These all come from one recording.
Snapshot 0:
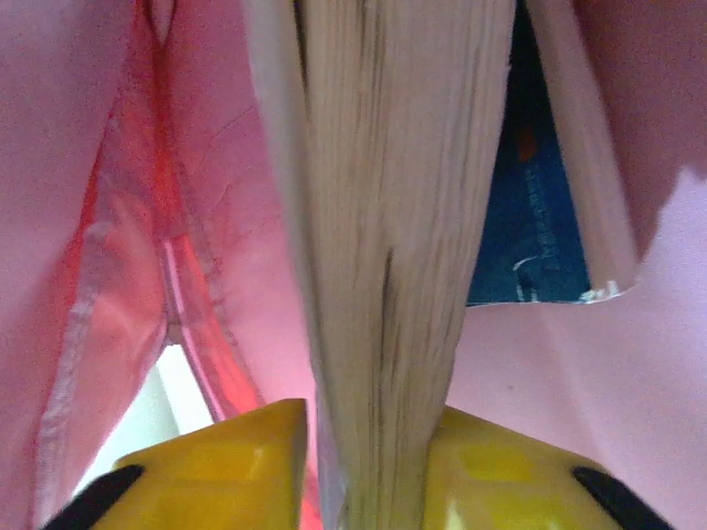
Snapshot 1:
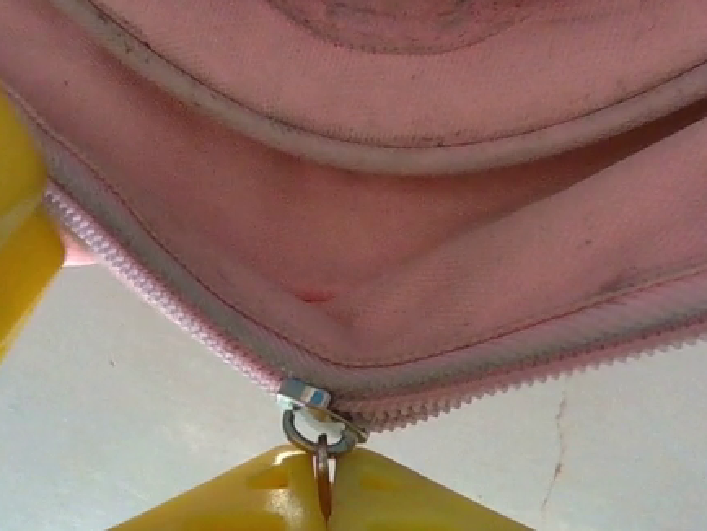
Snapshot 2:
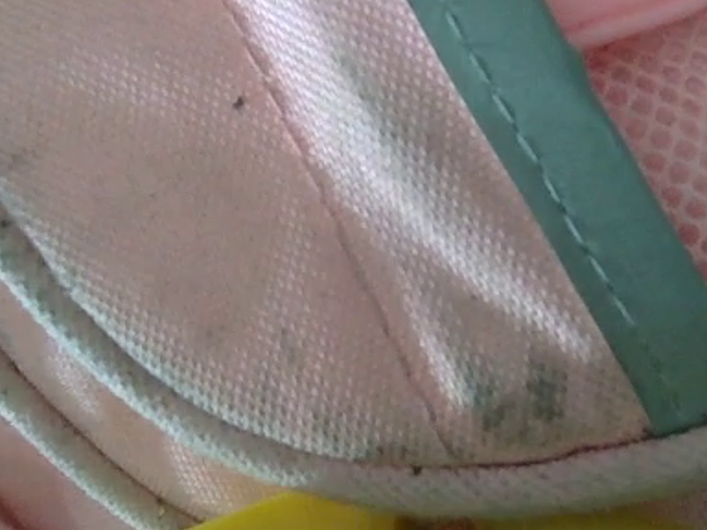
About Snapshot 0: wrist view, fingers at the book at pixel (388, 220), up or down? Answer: Up.
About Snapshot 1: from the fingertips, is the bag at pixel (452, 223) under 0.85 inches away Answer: No.
